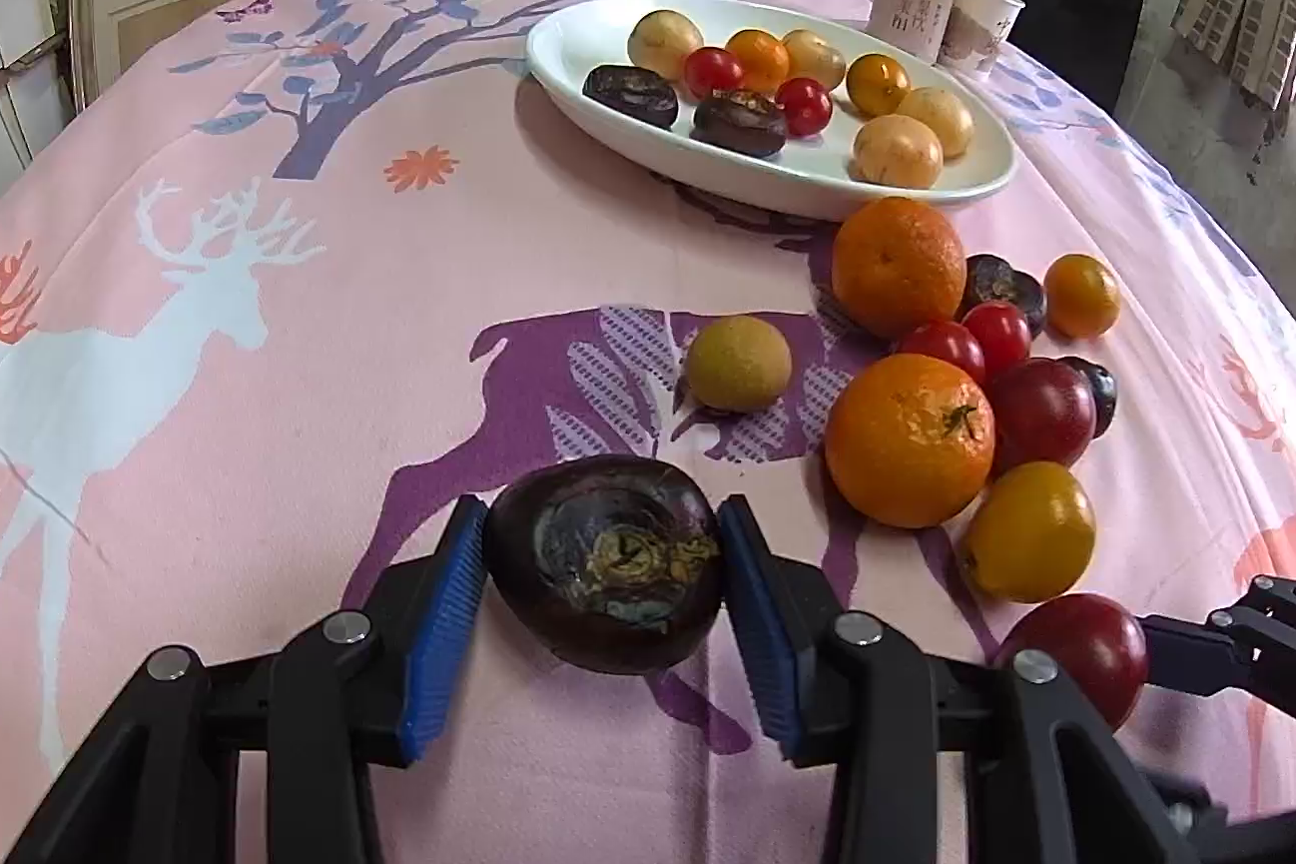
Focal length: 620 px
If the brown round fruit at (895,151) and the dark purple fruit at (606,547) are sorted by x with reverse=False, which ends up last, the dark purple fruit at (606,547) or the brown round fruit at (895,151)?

the brown round fruit

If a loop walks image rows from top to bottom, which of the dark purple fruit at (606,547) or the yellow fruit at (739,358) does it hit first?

the yellow fruit

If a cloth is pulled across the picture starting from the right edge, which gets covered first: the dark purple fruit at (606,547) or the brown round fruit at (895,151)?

the brown round fruit

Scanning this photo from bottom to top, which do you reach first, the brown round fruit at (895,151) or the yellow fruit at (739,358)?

the yellow fruit

